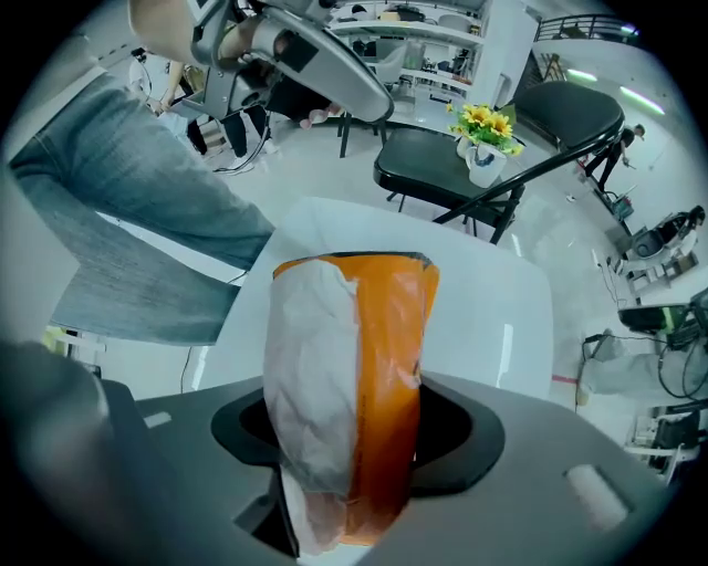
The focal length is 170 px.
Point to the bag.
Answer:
(361, 355)

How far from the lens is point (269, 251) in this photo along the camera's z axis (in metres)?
0.24

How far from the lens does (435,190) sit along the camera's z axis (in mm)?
338

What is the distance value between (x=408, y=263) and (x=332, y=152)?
149.9cm

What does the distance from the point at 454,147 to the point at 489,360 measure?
2.104 feet

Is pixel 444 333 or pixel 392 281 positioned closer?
pixel 392 281

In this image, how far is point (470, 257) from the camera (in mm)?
225

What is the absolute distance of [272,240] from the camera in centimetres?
24.9

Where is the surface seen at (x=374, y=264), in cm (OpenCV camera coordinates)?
(1.0, -1.0, 7.9)

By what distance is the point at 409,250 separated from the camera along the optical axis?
23.2cm

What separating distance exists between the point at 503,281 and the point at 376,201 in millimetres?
819

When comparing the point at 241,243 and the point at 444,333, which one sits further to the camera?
the point at 241,243

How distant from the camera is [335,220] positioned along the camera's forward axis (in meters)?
0.26

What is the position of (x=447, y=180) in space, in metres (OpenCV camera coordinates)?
(0.231, -0.261, 0.341)

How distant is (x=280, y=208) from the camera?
2.888ft

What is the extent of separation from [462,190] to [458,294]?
29.8 cm

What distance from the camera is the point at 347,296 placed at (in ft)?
0.24

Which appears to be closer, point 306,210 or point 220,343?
point 220,343
